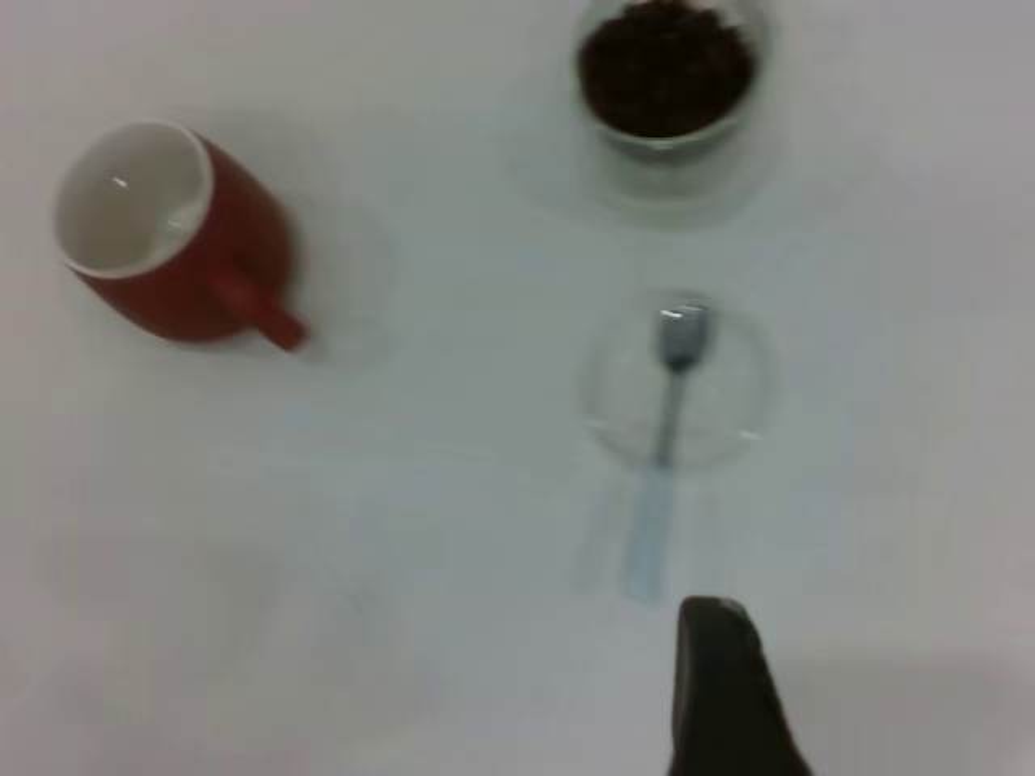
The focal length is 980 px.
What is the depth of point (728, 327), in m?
0.466
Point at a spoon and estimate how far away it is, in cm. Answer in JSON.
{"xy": [688, 322], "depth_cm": 47.0}
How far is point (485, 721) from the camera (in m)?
0.443
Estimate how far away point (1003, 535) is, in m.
0.423
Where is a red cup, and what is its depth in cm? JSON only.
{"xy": [206, 222], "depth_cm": 43.3}
